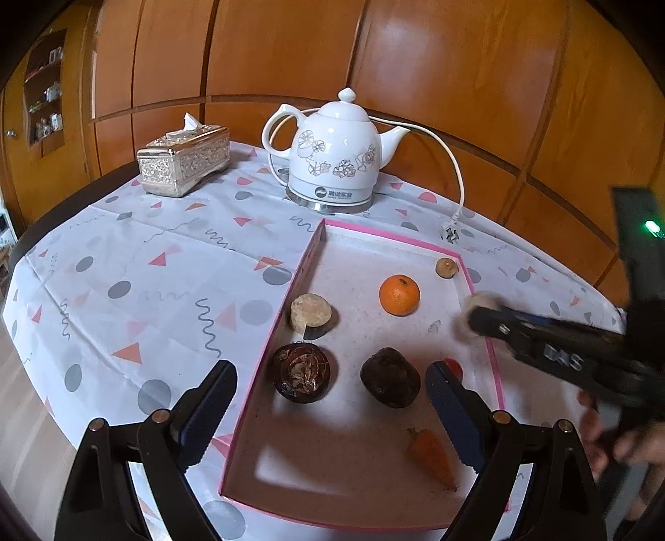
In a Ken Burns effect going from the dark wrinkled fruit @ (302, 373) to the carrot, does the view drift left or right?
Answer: right
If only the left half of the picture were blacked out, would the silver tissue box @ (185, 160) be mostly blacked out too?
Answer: yes
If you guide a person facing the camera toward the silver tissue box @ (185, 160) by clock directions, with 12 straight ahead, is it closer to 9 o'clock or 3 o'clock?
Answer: 3 o'clock
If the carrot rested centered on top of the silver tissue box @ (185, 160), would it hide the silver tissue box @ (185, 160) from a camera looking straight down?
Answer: no
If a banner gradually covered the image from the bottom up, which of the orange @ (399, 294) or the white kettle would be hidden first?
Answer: the orange
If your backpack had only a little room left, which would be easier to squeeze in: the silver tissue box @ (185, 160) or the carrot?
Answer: the carrot
